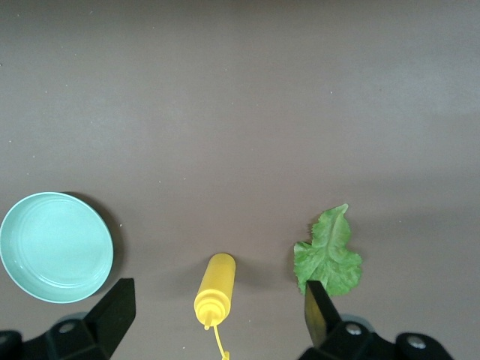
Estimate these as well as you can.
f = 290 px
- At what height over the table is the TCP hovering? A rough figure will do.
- I'd estimate 328 millimeters.
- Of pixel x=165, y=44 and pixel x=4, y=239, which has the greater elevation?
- It's pixel x=4, y=239.
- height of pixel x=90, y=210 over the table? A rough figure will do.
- Its height is 20 millimeters.
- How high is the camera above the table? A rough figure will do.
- The camera is at 481 millimeters.
